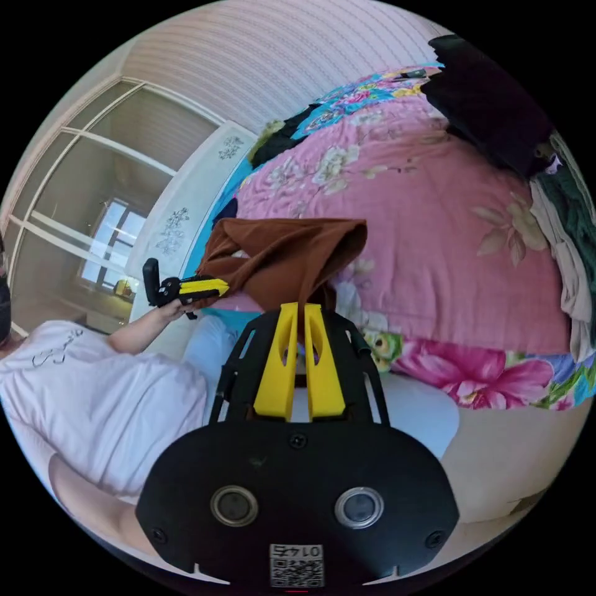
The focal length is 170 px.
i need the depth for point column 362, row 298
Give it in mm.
229 millimetres

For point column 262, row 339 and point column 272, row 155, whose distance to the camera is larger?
Point column 272, row 155

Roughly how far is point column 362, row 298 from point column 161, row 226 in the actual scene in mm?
1487 millimetres

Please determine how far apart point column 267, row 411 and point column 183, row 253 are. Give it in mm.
1461 millimetres

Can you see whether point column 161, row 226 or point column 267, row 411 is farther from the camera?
Point column 161, row 226

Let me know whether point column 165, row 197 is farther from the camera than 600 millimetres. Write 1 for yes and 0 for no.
1

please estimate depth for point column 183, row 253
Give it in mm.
1139 millimetres

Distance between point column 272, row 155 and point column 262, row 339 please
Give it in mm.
1103 millimetres

